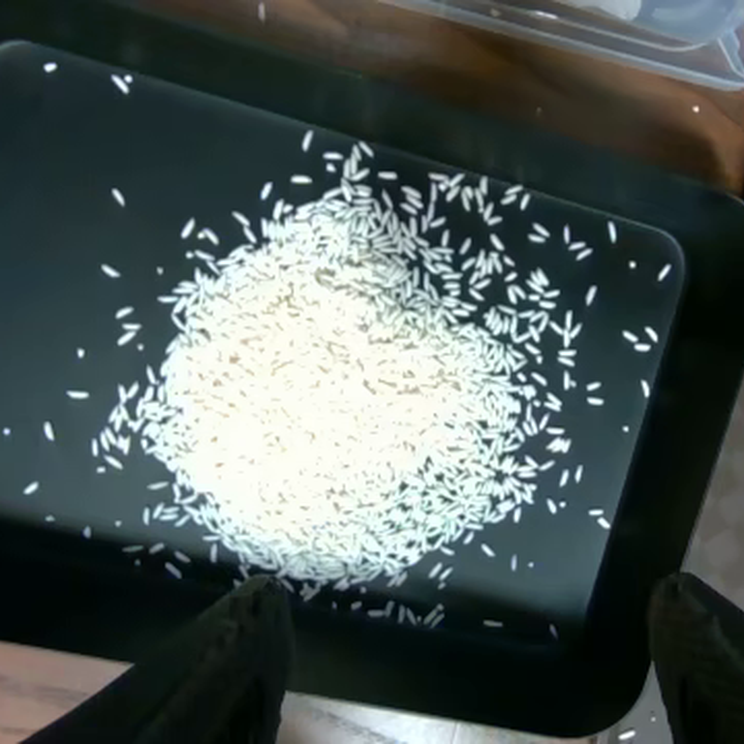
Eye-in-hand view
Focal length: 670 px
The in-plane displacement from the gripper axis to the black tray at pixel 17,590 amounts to 6 inches to the left and 3 inches down.
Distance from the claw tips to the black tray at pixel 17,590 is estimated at 8 inches.
